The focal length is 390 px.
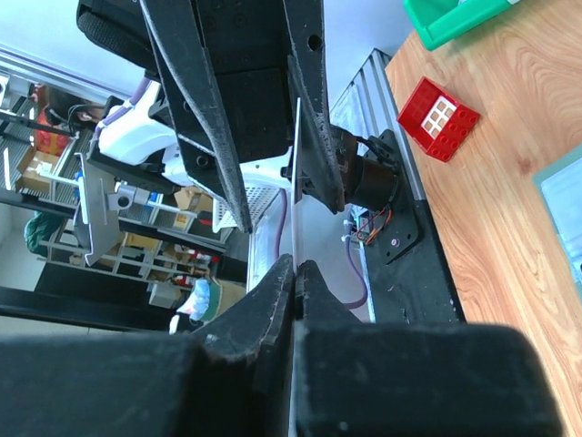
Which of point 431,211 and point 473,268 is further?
point 431,211

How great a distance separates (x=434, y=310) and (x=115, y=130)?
40.3 centimetres

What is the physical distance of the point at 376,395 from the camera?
30 mm

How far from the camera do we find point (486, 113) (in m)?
0.404

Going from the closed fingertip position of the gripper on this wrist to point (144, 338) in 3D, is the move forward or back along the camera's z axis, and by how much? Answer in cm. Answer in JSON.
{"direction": "back", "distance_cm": 11.5}

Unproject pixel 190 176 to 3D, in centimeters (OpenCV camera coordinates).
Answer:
(-5.4, -2.3, 21.3)

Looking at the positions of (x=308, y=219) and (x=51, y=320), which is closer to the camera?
(x=308, y=219)

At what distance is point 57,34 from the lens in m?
0.667

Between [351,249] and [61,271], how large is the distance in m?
5.195

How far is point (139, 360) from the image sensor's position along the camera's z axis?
0.033 meters

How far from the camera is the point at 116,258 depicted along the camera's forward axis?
5.032m

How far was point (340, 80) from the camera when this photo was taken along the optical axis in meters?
0.745

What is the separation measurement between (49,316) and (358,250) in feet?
13.907

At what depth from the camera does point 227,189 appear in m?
0.174

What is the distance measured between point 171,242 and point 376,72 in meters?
4.448

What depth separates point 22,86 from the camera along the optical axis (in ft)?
2.367

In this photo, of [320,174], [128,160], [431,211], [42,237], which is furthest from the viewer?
[42,237]

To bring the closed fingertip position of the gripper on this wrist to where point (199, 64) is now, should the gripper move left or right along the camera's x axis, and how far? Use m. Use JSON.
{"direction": "left", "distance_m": 0.042}

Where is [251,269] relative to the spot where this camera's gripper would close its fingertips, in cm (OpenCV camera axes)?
(-10.1, 11.1, 85.1)

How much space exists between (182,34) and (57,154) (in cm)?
490.3

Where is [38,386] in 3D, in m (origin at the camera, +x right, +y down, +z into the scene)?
(-0.020, 0.014, 0.033)

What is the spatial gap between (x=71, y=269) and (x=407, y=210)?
534.6 centimetres

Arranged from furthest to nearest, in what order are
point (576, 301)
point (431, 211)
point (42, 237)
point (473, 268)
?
point (42, 237), point (431, 211), point (473, 268), point (576, 301)

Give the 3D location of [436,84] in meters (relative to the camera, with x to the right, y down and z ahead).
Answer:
(0.173, -0.160, 0.453)

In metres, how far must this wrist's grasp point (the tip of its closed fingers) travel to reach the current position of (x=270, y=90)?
0.106

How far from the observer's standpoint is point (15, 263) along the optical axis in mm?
4645

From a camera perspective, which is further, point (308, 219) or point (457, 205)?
point (308, 219)
